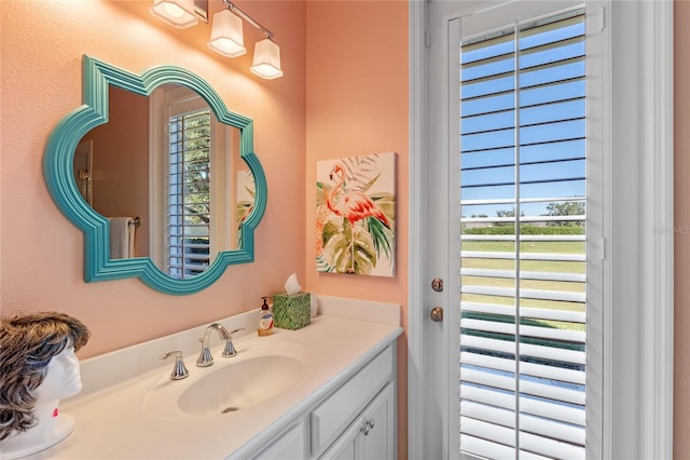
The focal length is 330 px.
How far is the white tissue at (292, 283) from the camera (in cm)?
145.8
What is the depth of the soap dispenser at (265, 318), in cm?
135.0
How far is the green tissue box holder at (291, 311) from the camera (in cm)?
142.0
